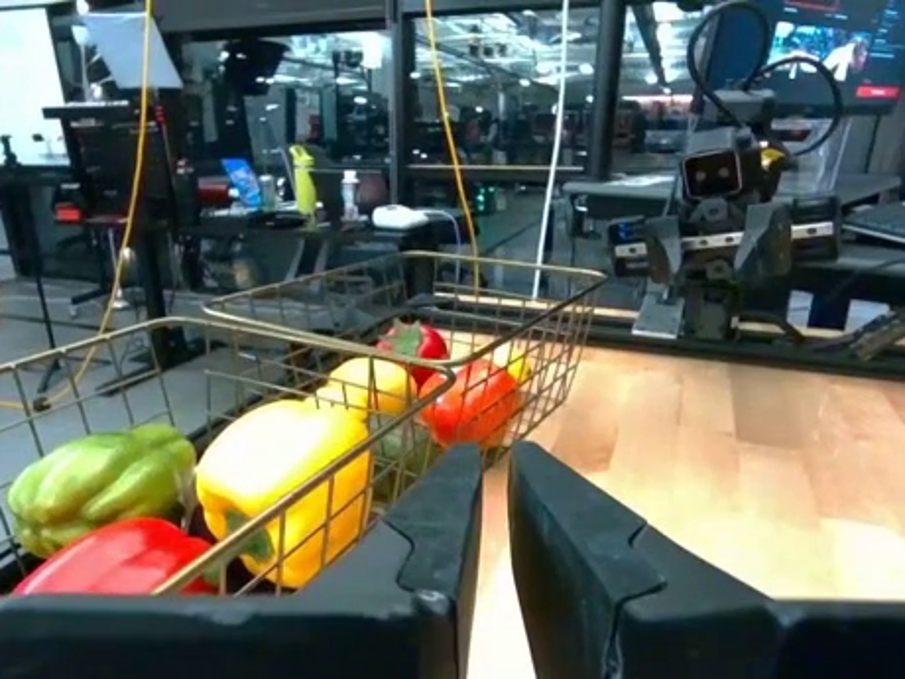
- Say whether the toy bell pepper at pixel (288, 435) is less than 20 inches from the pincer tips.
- yes
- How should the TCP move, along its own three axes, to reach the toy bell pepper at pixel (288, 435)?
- left: 3.1 inches, down: 3.1 inches, forward: 6.7 inches
